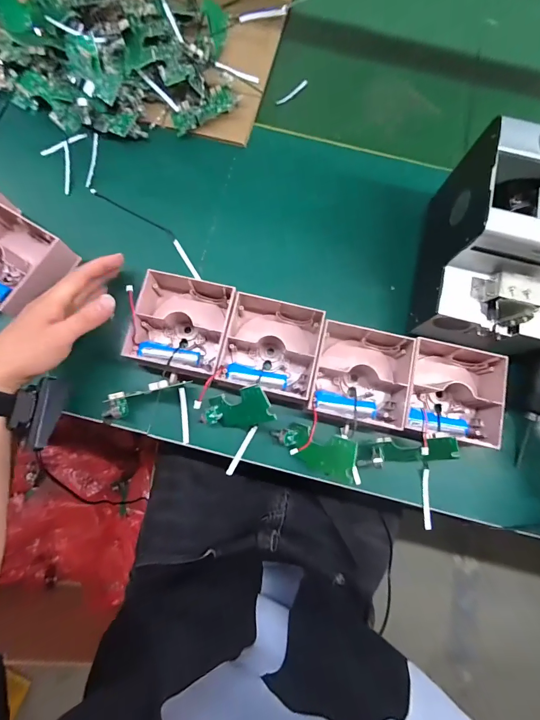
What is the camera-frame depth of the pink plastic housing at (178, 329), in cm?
39.6
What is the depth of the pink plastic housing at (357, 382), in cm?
39.0
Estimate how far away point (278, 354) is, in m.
0.368
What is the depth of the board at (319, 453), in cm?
36.7
